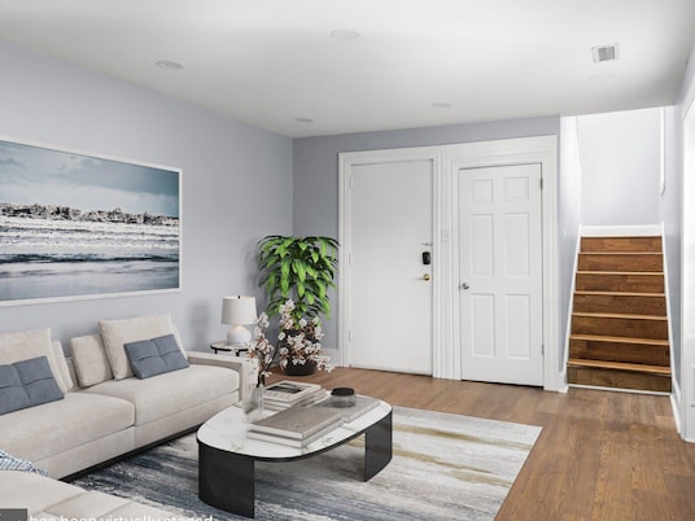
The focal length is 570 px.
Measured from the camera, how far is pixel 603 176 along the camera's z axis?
7.91 meters

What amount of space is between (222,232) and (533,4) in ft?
10.7

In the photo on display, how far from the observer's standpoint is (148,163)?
14.2ft

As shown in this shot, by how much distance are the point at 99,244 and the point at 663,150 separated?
5591mm

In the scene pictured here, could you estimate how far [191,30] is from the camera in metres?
3.19

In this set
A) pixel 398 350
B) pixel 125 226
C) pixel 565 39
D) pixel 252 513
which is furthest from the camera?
pixel 398 350

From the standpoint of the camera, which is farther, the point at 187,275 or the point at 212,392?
the point at 187,275

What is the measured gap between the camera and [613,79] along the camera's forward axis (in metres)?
4.01

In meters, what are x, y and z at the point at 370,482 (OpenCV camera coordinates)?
(0.12, 1.16, 2.95)

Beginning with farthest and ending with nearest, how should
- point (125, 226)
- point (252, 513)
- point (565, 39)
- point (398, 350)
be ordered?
point (398, 350)
point (125, 226)
point (565, 39)
point (252, 513)

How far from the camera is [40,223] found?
141 inches

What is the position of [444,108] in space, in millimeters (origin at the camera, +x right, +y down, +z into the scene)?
(822, -1295, 4806)

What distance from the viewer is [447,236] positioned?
5.46 m

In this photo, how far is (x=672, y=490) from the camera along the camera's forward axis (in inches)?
114

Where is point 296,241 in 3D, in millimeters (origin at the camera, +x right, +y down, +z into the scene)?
(-504, -186, 5591)

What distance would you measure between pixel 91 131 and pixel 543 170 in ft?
12.2

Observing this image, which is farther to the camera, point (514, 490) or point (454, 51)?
point (454, 51)

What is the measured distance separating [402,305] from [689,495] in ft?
10.5

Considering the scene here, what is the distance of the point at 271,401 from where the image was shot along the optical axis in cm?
311

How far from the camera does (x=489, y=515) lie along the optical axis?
2622 mm

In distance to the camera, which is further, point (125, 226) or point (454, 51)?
point (125, 226)

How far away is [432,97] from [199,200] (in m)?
2.13

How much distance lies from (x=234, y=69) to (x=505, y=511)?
3146mm
